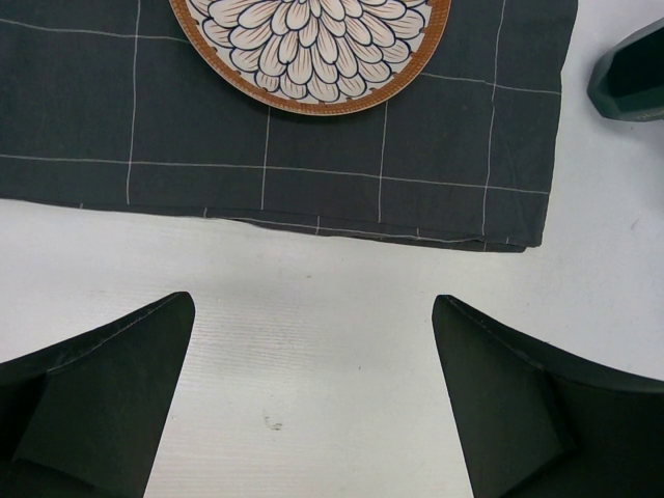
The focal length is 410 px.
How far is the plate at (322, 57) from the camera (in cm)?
29.4
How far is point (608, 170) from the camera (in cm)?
38.6
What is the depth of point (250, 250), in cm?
32.2
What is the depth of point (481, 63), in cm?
34.3
